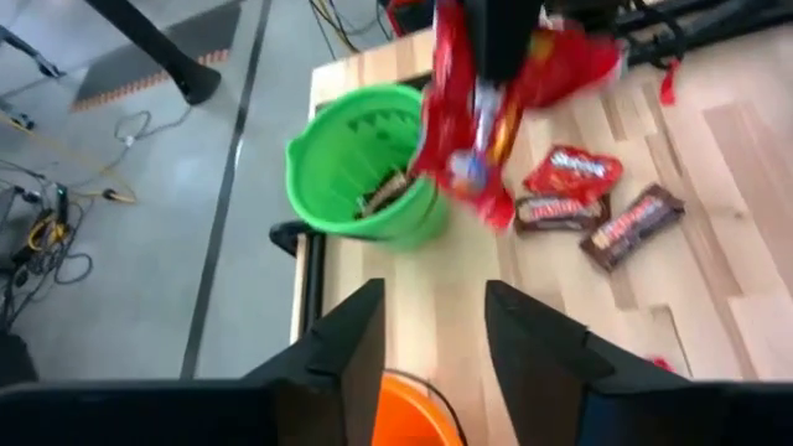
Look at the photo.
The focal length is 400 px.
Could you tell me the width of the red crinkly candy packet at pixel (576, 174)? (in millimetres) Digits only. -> 79
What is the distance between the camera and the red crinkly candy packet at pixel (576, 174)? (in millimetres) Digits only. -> 427
